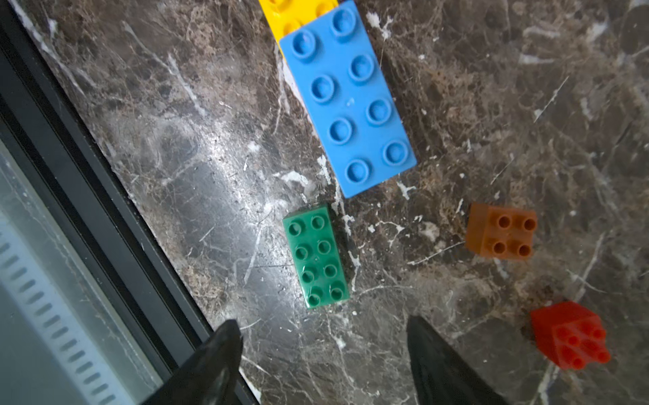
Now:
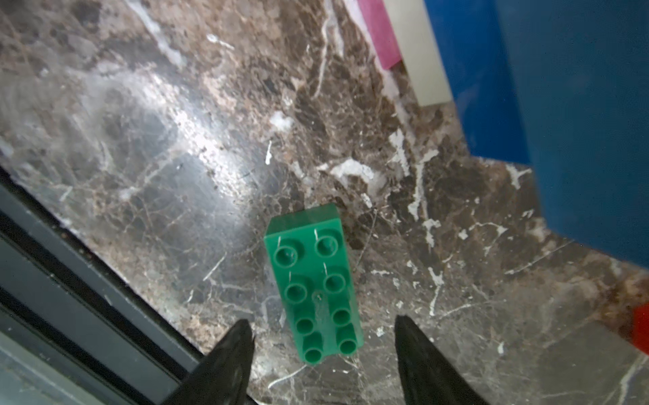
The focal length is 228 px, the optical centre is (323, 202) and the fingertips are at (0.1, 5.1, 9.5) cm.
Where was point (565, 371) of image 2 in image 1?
[478, 366]
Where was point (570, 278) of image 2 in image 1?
[463, 275]
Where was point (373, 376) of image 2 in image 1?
[310, 338]
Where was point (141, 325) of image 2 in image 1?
[158, 267]
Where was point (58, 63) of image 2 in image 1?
[147, 112]
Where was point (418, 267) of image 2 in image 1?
[341, 249]
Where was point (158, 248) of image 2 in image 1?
[176, 217]
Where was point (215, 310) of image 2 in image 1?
[203, 264]
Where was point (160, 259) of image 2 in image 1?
[176, 224]
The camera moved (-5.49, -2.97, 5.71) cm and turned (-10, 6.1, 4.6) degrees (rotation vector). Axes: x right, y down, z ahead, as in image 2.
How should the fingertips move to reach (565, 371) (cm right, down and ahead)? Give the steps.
Same point in image 1: (478, 366)
Lens distortion: small
Corrected for the turn = (478, 366) rotated by (10, -6.1, -4.6) degrees = (442, 295)
Disparity in x = 442 − 565 = -123 px
Pixels from centre = 442 − 323 = 119 px
Depth = (focal length × move right − pixels from centre × move ahead) ÷ disparity = (228 × (-5.49) − 119 × 5.71) ÷ (-123) = (-1251.72 − 679.49) ÷ (-123) = -1931.21 ÷ (-123) = 15.7 cm
Right of the camera ≈ 16.7 cm
Down from the camera ≈ 10.9 cm
Offset = (right, down, depth) − fingertips = (16.7, 10.9, 15.7) − (0.1, 5.1, 9.5) = (16.6, 5.8, 6.2) cm
If I closed now, would that point be between the fingertips? no
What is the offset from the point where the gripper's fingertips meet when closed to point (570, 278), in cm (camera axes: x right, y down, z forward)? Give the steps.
Same point in image 1: (463, 275)
Lens distortion: small
Corrected for the turn = (463, 275) rotated by (10, -6.1, -4.6) degrees = (431, 221)
Disparity in x = 431 − 570 = -139 px
Pixels from centre = 431 − 323 = 108 px
Depth = (focal length × move right − pixels from centre × move ahead) ÷ disparity = (228 × (-5.49) − 108 × 5.71) ÷ (-139) = (-1251.72 − 616.68) ÷ (-139) = -1868.4 ÷ (-139) = 13.4 cm
Right of the camera ≈ 14.6 cm
Down from the camera ≈ 4.2 cm
Offset = (right, down, depth) − fingertips = (14.6, 4.2, 13.4) − (0.1, 5.1, 9.5) = (14.5, -0.9, 3.9) cm
If I closed now, would that point be between the fingertips? no
